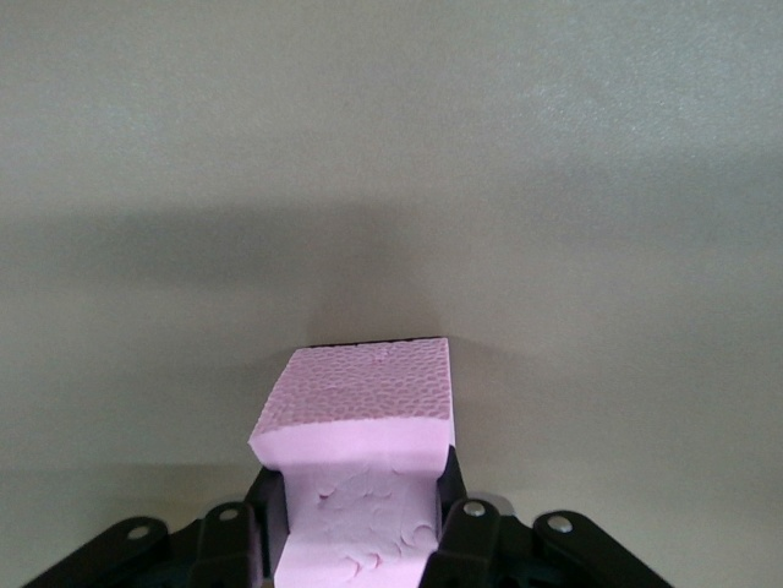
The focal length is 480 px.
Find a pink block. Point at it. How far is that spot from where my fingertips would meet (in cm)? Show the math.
Where the fingertips would meet: pixel (363, 468), depth ~ 16.4 cm
Pink block: pixel (355, 428), depth ~ 12.8 cm
Ahead = object depth - fingertip depth = 12.8 - 16.4 = -3.6 cm
Right of the fingertips ~ 0.0 cm
Down from the fingertips ~ -2.4 cm
Total distance = sqrt(ahead**2 + right**2 + down**2) = sqrt((-3.6)**2 + 0.0**2 + (-2.4)**2) = 4.3 cm
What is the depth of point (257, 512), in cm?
12.0
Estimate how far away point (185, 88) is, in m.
0.17
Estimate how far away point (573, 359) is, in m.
0.19
